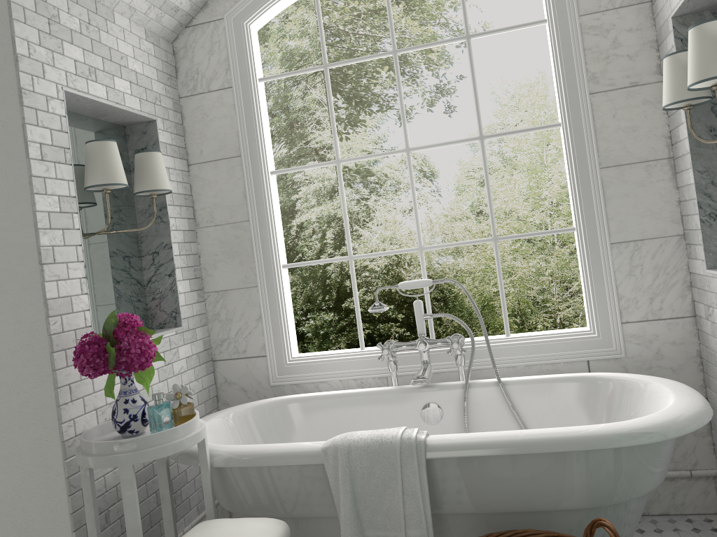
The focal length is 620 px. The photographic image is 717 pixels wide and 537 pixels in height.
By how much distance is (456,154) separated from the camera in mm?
8194

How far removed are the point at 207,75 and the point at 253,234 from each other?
930 millimetres

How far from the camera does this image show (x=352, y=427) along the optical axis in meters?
2.98

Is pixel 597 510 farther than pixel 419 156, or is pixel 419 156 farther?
pixel 419 156

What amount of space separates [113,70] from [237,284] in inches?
49.8

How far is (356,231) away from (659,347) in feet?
19.1

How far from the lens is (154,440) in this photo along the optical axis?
2.08m

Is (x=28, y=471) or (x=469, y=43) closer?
(x=28, y=471)

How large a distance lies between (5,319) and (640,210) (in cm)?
279

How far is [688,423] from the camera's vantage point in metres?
2.02

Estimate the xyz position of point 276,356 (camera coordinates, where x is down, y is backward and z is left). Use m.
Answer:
(0.62, -3.39, 0.45)

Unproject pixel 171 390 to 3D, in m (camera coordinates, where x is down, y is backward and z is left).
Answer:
(0.73, -3.05, 0.92)

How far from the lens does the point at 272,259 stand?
339 centimetres

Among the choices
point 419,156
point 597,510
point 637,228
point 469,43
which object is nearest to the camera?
point 597,510

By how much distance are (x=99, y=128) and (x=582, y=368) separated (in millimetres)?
2650

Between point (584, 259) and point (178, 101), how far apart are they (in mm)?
2342

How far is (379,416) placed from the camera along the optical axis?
2.96 m

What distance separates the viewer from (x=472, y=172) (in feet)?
26.7

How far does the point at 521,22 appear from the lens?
314 inches

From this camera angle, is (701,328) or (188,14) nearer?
(701,328)

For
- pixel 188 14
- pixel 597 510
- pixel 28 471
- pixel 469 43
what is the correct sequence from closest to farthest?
1. pixel 597 510
2. pixel 28 471
3. pixel 469 43
4. pixel 188 14

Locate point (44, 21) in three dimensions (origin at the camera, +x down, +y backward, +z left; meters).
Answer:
(-0.90, -2.51, 1.27)

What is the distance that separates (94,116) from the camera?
302 centimetres
